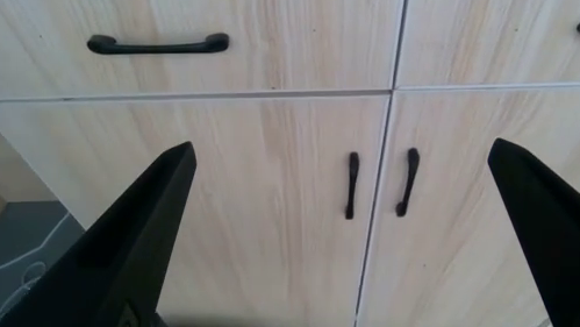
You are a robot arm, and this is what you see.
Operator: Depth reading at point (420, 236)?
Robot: around 58.0 centimeters
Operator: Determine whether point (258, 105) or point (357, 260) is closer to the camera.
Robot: point (258, 105)
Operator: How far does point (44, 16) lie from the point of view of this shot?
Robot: around 33.6 centimeters
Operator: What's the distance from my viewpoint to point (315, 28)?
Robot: around 33.4 centimeters
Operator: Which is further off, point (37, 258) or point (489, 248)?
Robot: point (37, 258)
